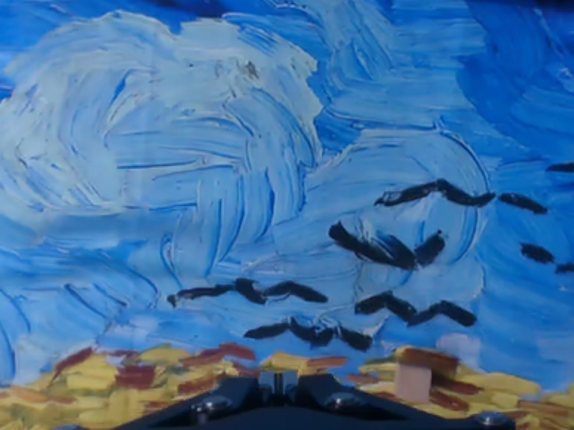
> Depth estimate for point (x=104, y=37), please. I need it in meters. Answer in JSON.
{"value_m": 0.423}
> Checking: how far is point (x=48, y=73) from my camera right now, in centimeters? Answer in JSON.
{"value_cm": 42.5}
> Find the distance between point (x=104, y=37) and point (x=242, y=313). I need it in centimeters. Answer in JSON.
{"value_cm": 19.5}
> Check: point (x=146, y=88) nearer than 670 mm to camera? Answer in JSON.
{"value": true}
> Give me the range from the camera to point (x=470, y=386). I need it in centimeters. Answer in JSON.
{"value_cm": 41.7}
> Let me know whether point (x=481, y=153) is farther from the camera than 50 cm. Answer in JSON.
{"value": false}
